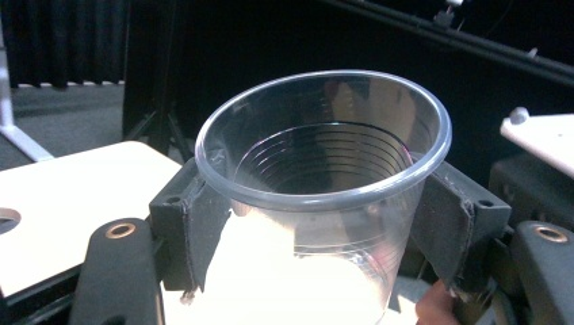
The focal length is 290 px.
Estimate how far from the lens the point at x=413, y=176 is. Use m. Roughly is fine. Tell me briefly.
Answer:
About 0.07 m from the camera.
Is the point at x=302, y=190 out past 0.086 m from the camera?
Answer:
yes
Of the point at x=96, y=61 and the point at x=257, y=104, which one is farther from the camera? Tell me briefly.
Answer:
Farther: the point at x=96, y=61
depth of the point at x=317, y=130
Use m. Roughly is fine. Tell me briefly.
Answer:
About 0.14 m from the camera.
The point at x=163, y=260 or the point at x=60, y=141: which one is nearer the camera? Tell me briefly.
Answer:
Looks like the point at x=163, y=260.
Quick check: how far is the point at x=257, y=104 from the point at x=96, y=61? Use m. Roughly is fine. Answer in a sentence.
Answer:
I'd say 2.45 m.
